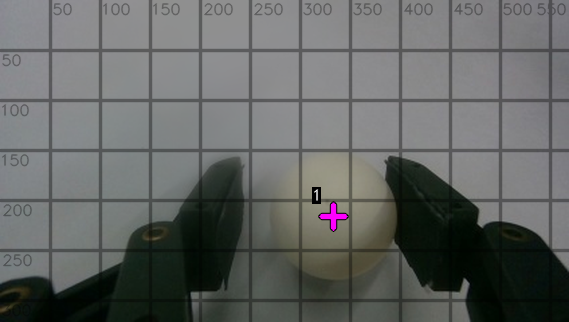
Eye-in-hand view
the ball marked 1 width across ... 3.4cm
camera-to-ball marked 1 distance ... 8.1cm
